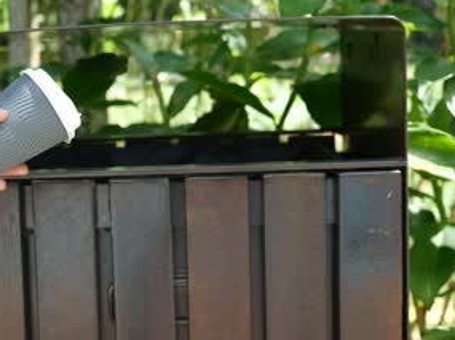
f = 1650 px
estimated depth of the paper coffee cup (centimetres)	136
real distance the paper coffee cup at (21, 125) to the white cup lid at (56, 101) (centimetres)	4
distance camera to the white cup lid at (56, 101) (centimetres)	135
depth to the spot at (229, 177) (centimetres)	143
sensor-to-spot at (396, 243) distance (centimetres)	143
